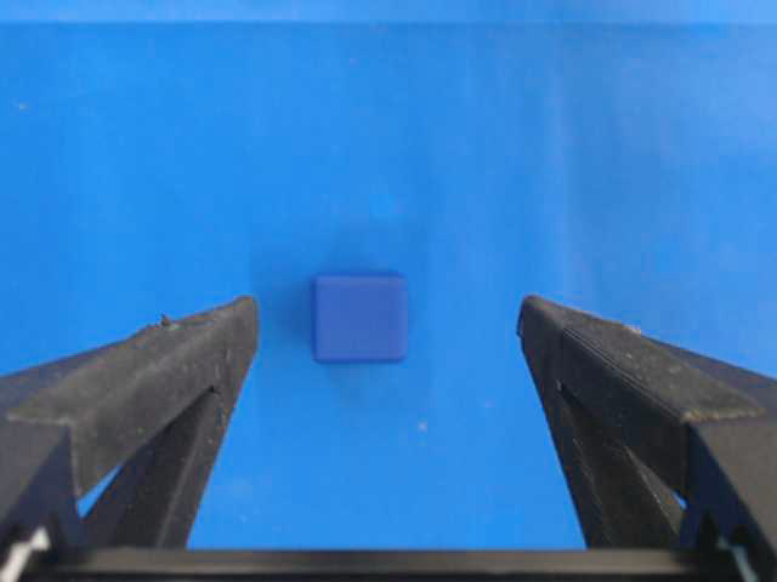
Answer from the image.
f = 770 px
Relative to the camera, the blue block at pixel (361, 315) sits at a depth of 12 in.
